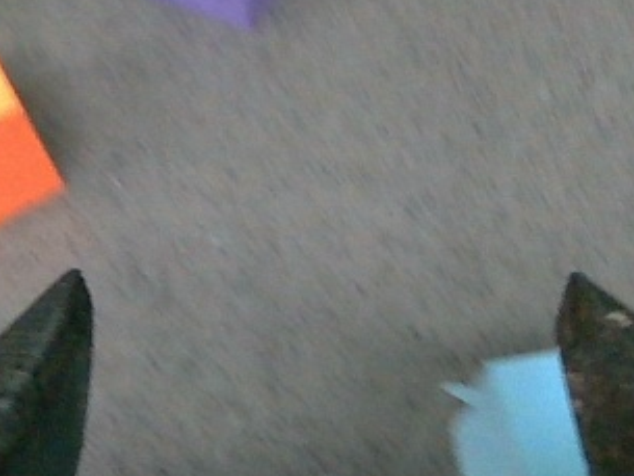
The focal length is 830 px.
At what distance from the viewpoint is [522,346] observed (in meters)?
0.314

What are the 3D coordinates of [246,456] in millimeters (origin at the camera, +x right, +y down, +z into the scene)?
(-25, 75, 293)

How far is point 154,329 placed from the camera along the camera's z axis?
12.25 inches

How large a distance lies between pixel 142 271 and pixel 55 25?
134 millimetres

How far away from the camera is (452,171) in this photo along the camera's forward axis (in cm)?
34.6

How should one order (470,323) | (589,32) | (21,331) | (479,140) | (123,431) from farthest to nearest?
(589,32) → (479,140) → (470,323) → (123,431) → (21,331)

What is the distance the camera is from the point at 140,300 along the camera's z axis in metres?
0.316

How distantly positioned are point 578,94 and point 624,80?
0.022m

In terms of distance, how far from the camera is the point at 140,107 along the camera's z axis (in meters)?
0.355

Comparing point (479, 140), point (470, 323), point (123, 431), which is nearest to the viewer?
point (123, 431)

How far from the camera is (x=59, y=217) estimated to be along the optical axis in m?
0.329

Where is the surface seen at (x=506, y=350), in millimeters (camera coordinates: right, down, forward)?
(67, 40, 313)

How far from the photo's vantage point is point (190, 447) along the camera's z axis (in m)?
0.294

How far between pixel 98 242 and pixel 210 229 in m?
0.045

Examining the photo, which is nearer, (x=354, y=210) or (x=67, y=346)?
(x=67, y=346)

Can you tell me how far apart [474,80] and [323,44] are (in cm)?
6.9

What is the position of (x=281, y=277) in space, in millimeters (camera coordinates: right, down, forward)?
(-14, 15, 323)

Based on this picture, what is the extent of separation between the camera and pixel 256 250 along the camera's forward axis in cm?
32.7

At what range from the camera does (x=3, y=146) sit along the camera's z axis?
29.2 cm

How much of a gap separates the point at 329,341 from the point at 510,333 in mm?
66

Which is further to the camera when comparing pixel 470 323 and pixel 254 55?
pixel 254 55

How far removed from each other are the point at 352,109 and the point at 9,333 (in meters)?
0.286

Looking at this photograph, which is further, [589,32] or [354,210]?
[589,32]
